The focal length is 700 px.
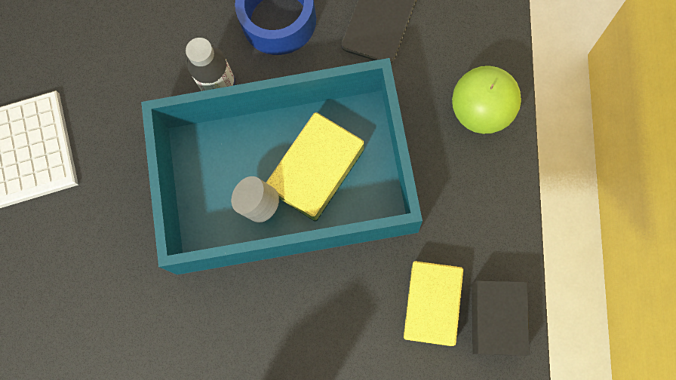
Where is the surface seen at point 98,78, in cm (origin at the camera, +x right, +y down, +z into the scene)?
(-31.7, -14.7, 92.2)

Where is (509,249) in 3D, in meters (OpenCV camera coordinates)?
(0.207, 0.071, 0.841)

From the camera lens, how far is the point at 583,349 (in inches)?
65.31

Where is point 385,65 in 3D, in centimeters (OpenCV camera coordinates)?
(5.7, -14.8, 82.5)

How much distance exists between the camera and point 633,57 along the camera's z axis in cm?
150.8

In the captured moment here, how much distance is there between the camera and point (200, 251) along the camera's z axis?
783 millimetres

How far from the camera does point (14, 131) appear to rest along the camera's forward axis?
89.2 centimetres

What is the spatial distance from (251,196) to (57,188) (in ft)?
0.870

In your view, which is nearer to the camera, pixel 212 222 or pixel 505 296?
pixel 505 296

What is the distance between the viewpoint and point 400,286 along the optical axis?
2.746ft

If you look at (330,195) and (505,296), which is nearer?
(505,296)

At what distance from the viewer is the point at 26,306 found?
85.4 cm

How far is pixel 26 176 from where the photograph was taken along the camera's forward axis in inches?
34.50

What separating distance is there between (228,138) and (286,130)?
0.243 feet

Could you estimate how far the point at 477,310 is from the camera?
2.569ft

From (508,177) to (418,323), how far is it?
8.57 inches

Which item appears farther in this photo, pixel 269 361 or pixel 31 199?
pixel 31 199

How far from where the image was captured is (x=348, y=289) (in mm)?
839

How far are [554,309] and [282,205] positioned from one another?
1046 mm

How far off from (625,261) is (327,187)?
984 millimetres

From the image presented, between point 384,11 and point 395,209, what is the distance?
10.44 inches
